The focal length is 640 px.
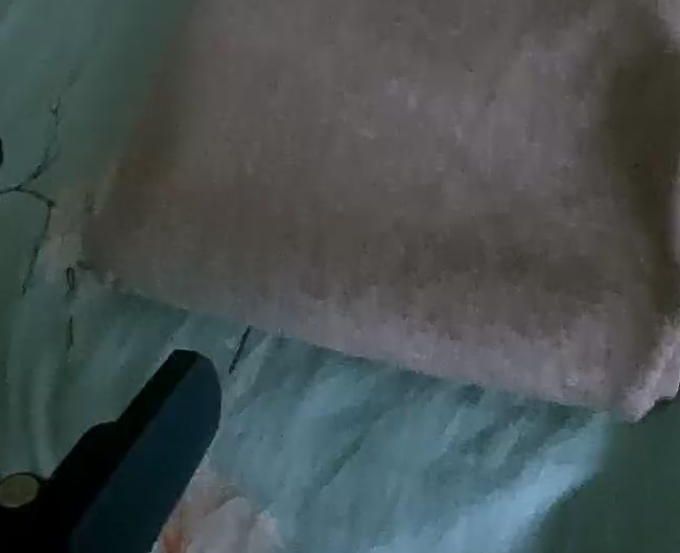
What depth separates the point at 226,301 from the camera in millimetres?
212

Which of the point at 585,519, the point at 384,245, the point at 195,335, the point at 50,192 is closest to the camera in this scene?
the point at 585,519

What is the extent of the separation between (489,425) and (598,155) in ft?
0.307

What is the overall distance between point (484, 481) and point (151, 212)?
14.3 centimetres

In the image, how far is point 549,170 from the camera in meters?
0.199

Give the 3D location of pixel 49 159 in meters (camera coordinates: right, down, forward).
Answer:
(-0.153, -0.053, 0.308)

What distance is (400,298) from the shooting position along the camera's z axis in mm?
191

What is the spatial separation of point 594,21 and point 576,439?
0.467 feet

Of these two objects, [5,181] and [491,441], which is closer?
[491,441]

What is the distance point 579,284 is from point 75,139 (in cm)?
25.4

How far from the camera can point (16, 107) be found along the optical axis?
341 millimetres

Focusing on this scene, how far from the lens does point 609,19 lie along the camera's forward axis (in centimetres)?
19.7

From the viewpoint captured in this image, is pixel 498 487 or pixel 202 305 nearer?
pixel 498 487

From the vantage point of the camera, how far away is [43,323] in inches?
10.16

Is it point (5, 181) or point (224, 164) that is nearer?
point (224, 164)

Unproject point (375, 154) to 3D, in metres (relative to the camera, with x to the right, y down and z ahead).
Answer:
(0.012, -0.041, 0.216)

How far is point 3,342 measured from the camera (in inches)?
10.35

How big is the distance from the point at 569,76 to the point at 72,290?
0.703 feet

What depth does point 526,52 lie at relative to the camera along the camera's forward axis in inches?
8.12

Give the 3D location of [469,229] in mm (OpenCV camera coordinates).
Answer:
(40, -15, 198)

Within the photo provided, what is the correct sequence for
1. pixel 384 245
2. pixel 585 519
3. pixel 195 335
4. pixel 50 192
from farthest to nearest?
1. pixel 50 192
2. pixel 195 335
3. pixel 384 245
4. pixel 585 519

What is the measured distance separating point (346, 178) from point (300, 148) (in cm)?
2.1

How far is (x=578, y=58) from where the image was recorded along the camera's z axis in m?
0.198
